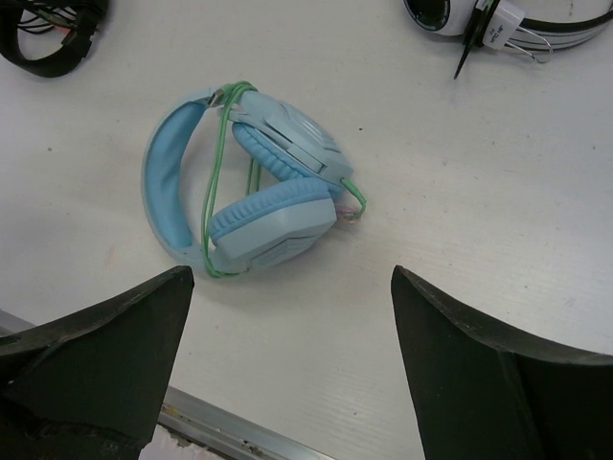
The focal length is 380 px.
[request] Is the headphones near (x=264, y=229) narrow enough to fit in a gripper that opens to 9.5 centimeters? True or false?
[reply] false
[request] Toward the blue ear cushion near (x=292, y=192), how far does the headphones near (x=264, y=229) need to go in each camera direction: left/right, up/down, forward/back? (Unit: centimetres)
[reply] right: 2.1 centimeters, then up: 2.9 centimeters, then forward: 0.5 centimeters
